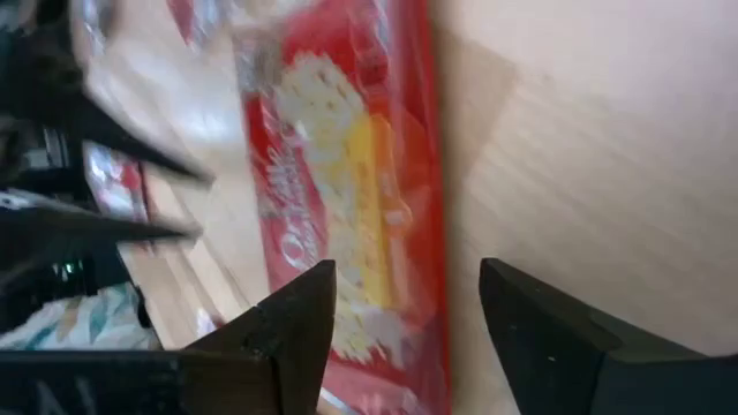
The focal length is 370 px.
### Required end-effector translation to the popcorn bag located at (334, 65), in cm?
2.2 to the left, 5.7 up, 3.5 forward

